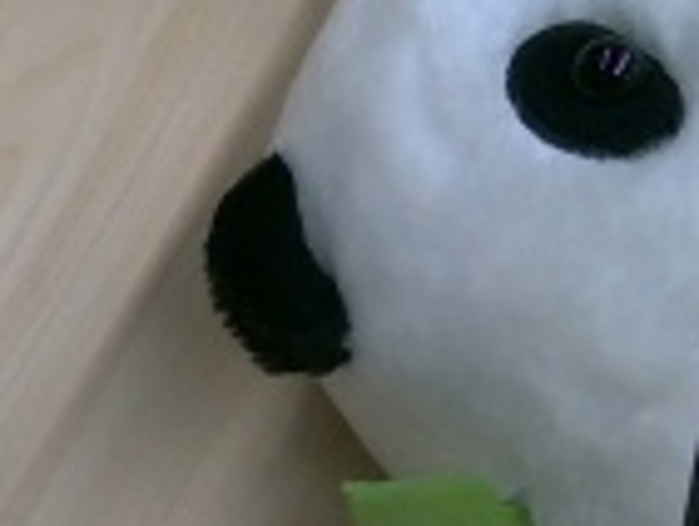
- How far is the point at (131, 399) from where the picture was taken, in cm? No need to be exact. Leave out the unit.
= 22
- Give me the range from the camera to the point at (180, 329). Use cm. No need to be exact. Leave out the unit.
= 24
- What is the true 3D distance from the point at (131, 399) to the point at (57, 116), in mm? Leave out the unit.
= 79
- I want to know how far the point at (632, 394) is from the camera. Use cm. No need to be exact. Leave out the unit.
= 16
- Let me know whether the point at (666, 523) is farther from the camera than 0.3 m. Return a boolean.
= false
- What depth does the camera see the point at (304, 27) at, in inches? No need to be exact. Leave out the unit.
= 12
